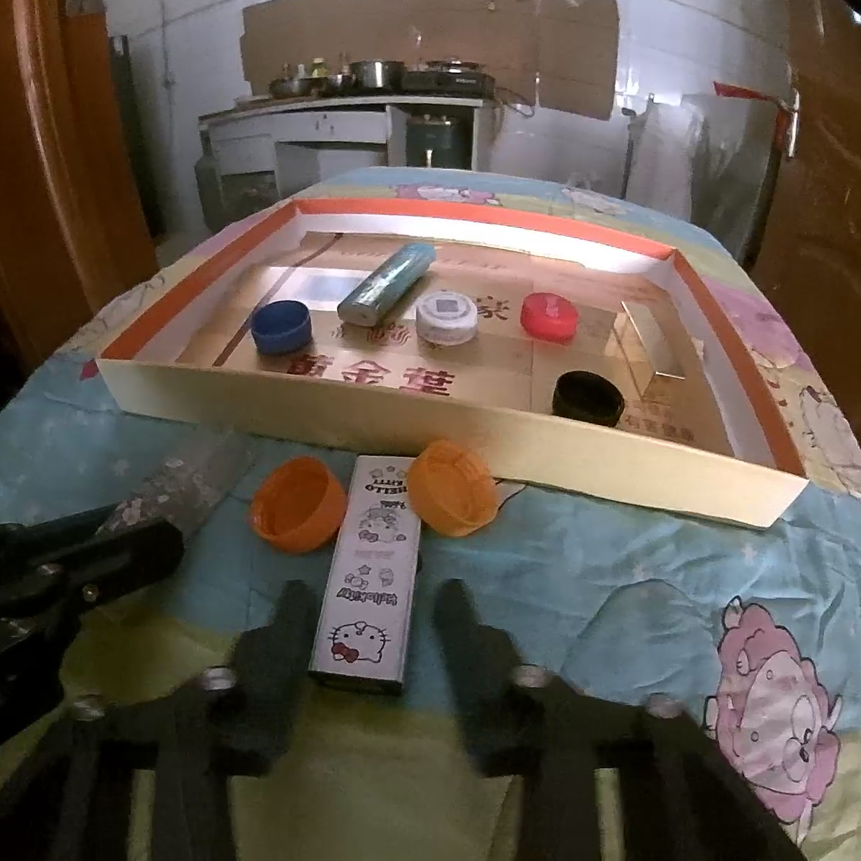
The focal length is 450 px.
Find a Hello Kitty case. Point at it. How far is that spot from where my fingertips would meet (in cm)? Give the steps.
Where the fingertips would meet: pixel (381, 600), depth ≈ 12.9 cm
Hello Kitty case: pixel (364, 626), depth ≈ 11.3 cm
Forward = object depth - fingertip depth = 11.3 - 12.9 = -1.6 cm
Right of the fingertips ≈ -0.5 cm
Down from the fingertips ≈ 0.3 cm
Total distance = √(forward² + right² + down²) = √((-1.6)² + (-0.5)² + 0.3²) = 1.7 cm
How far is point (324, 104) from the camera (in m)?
1.220
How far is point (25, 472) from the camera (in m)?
0.167
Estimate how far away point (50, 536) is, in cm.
11.4
